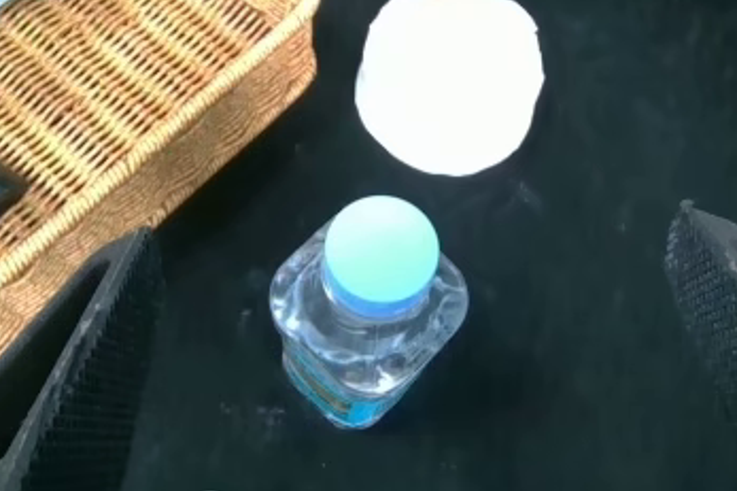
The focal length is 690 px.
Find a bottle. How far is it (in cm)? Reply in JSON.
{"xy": [368, 300], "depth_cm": 18.3}
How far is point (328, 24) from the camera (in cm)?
40.3
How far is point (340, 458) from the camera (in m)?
0.33
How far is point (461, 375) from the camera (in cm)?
34.1
